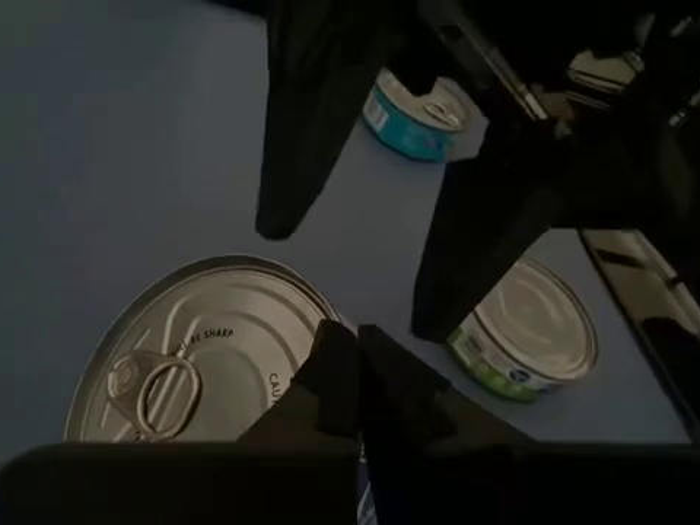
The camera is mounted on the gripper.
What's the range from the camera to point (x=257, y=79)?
The camera is 36.7cm from point (x=257, y=79).

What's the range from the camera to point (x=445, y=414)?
The camera is 6.6cm from point (x=445, y=414).

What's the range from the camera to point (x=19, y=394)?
The camera is 16.9cm from point (x=19, y=394).

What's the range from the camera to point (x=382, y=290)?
The camera is 27.6cm from point (x=382, y=290).

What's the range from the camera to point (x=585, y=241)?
The camera is 40.2cm from point (x=585, y=241).

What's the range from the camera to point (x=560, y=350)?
The camera is 25.6cm from point (x=560, y=350).

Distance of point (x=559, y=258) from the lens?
About 37.1cm.

